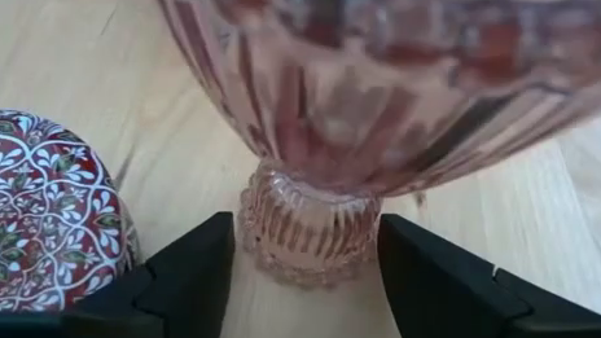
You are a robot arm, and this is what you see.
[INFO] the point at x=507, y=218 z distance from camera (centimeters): 12.6
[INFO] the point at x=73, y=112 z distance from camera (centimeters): 12.7
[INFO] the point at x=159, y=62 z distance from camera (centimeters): 14.3
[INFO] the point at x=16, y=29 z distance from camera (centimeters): 14.4
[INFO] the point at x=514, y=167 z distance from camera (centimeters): 13.8
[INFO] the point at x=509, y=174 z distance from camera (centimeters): 13.6
